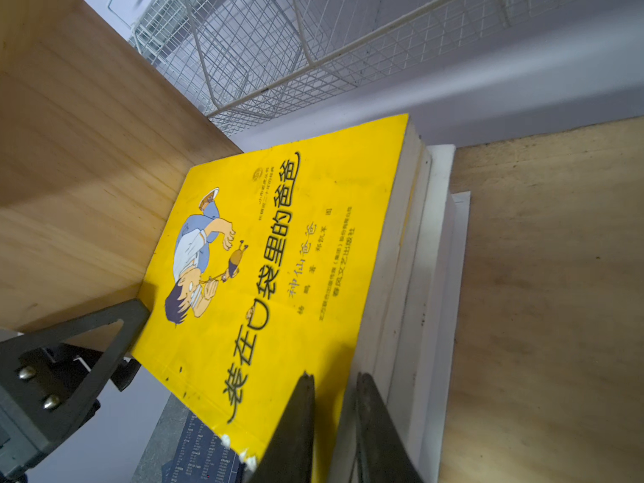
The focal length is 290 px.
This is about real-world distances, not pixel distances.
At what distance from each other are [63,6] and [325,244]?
0.741 ft

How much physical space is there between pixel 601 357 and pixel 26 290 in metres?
0.307

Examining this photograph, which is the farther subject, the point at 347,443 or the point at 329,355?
the point at 329,355

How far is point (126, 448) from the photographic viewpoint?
0.587 m

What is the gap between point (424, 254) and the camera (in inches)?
5.28

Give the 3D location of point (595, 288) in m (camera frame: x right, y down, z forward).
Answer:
(0.123, 0.020, 0.125)

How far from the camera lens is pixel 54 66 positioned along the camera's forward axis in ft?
0.629

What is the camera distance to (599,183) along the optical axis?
14.1 cm

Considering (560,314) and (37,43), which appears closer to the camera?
(560,314)

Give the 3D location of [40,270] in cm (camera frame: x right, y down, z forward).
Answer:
(-18.0, 1.7, 19.0)

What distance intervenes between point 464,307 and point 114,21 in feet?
1.776

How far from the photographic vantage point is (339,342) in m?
0.100

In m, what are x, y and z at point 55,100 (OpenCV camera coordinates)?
(-0.178, -0.089, 0.193)

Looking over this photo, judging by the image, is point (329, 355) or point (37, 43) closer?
point (329, 355)

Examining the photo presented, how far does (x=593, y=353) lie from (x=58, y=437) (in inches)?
10.63

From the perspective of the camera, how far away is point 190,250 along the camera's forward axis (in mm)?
202

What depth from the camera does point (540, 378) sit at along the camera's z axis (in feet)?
0.407

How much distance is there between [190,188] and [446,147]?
20.1 centimetres

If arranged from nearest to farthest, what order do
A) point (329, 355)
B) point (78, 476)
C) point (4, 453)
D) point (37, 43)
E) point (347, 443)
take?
point (347, 443)
point (329, 355)
point (4, 453)
point (37, 43)
point (78, 476)

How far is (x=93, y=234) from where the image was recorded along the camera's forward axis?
0.209 m

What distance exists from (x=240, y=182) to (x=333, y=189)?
87 millimetres

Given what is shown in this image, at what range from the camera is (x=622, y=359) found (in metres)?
0.111

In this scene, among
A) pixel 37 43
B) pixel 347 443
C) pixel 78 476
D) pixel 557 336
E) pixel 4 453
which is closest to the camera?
pixel 347 443
